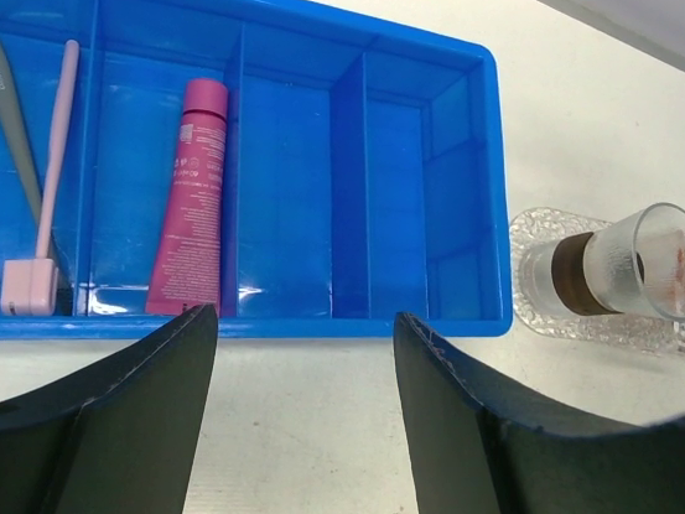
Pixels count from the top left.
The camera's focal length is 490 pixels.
1. How distant is the point at [6, 300] from the point at [532, 491] in millimeters? No need to be exact. Spell it out.
two hundred forty-one millimetres
2. Please report the distance between the lens and the point at [532, 491]. In millimeters, please. No need to be exact. Spell it out.
fifty-four millimetres
3. Please compute the straight-line distance between the point at [411, 166] and the point at [475, 471]. In millimeters, please. No need to be exact. Spell it out.
three hundred forty-five millimetres
